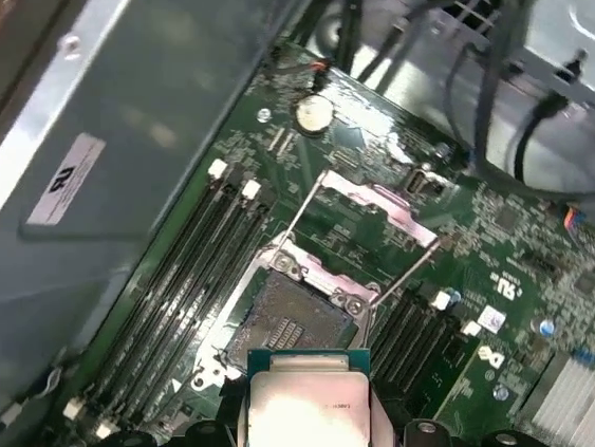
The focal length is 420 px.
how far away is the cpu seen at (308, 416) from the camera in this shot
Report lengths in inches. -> 5.8 in.
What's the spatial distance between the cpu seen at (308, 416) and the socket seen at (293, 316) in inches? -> 3.4 in.
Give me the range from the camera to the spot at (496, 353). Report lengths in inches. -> 9.3 in.
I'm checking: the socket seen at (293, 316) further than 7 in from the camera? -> Yep.
